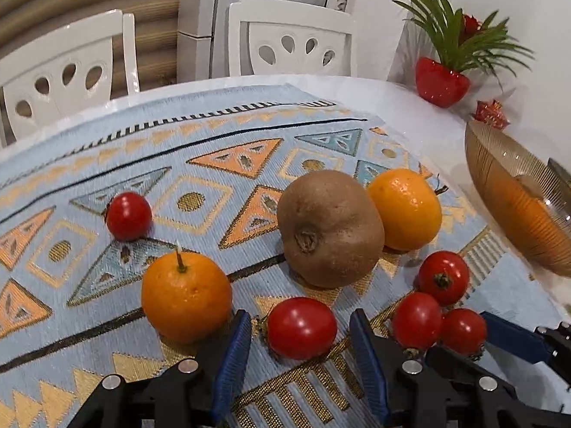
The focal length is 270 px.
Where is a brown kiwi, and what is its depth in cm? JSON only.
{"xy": [331, 224], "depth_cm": 11.7}
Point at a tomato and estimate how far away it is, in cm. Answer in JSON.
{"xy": [302, 325], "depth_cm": 10.7}
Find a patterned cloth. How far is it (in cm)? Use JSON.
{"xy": [78, 293], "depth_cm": 11.2}
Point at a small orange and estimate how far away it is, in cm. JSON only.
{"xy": [407, 203], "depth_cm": 14.5}
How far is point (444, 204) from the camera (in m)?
0.219
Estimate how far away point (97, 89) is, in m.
0.349
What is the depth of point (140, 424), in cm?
6.1
